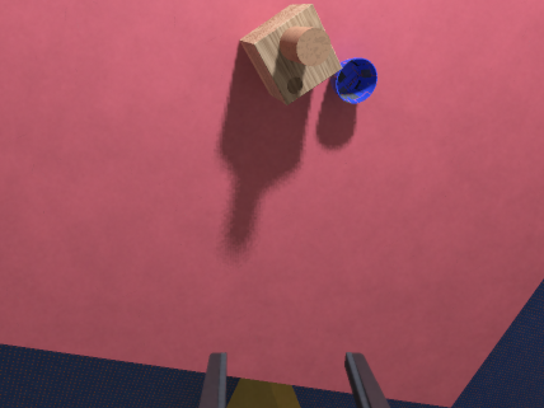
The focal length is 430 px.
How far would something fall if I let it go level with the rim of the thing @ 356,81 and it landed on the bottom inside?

roughly 1.3 in

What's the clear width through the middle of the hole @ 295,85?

roughly 0.7 in

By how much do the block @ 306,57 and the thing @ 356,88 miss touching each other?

roughly 0.6 in

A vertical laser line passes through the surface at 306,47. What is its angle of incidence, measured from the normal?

roughly 0 degrees

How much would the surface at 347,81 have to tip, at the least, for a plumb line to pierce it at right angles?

roughly 1 degree

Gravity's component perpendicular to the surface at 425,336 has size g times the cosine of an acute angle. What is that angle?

roughly 0 degrees

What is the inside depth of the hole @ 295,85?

roughly 0.3 in

